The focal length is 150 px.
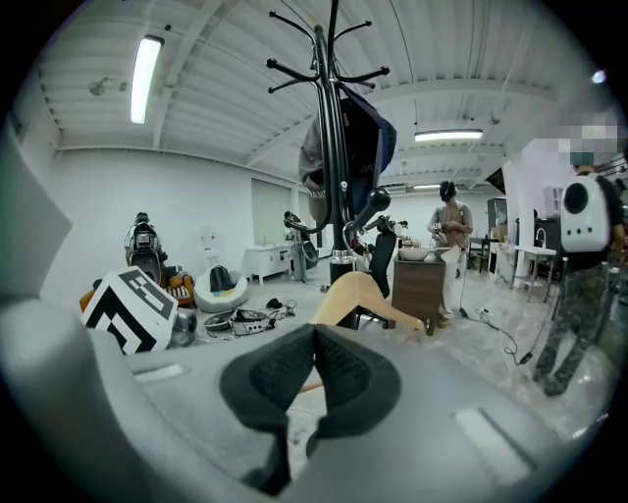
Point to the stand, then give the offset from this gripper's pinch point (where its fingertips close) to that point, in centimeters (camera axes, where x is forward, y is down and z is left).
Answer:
(336,168), offset (13.1, -19.8, -4.3)

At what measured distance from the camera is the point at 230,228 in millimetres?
2915

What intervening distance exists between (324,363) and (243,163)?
3.848m

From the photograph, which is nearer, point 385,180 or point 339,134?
point 339,134

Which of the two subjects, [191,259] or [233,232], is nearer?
[191,259]

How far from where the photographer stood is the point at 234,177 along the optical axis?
292.1 centimetres

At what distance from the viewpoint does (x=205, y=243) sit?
242.2 cm

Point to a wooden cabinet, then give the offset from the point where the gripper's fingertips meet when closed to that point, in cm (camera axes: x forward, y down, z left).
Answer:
(421,285), offset (109.8, 26.3, -100.5)

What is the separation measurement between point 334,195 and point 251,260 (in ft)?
11.133

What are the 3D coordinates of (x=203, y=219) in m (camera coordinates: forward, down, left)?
(2.465, -0.630, 2.179)

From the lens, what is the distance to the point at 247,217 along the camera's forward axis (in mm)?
3258

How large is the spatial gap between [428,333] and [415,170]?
4.461m

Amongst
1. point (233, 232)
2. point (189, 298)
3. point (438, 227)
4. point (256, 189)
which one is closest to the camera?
point (438, 227)

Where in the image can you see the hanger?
(366, 297)

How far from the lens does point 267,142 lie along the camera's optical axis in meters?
2.478

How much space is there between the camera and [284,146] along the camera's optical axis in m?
2.693

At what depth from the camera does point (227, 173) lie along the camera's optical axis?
2.786 meters

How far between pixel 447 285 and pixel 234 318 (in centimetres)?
241.8

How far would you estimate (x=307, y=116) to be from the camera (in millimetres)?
1899

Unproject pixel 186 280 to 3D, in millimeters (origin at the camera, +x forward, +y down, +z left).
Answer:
(1832, 438, 1962)
